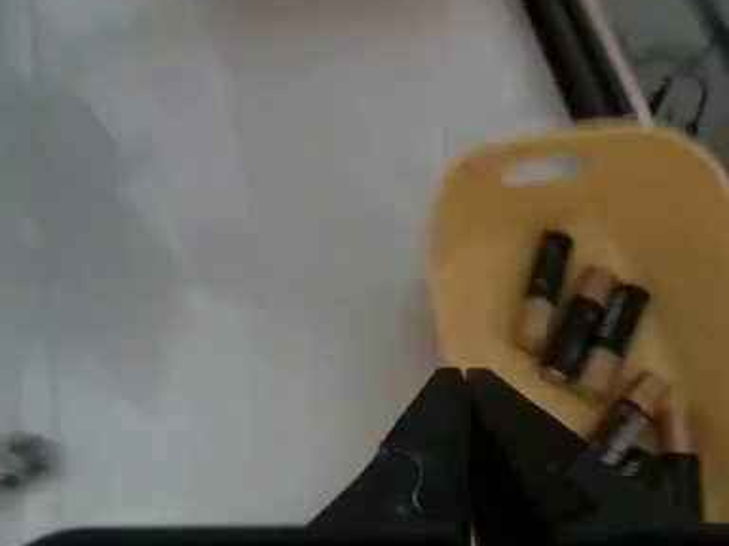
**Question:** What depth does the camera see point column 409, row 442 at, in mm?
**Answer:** 74 mm

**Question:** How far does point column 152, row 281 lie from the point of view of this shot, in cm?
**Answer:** 23.5 cm

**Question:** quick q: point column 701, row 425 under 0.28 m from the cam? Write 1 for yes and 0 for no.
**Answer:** 1

